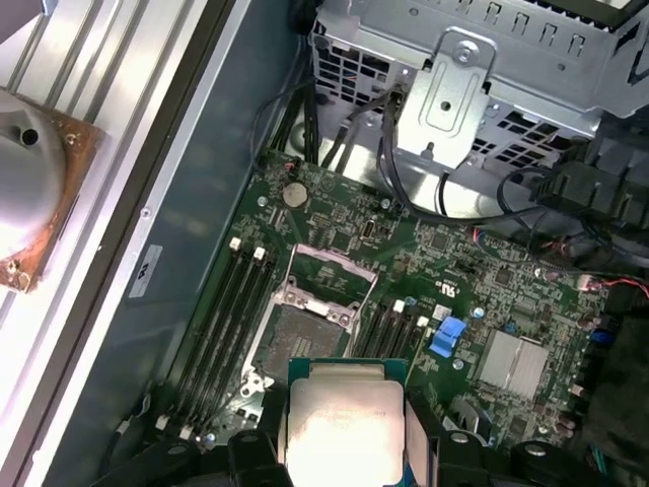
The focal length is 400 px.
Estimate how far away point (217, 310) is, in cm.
32.3
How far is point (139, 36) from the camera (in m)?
0.364
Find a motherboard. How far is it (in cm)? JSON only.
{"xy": [326, 271], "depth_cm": 32.5}
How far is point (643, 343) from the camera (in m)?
0.268
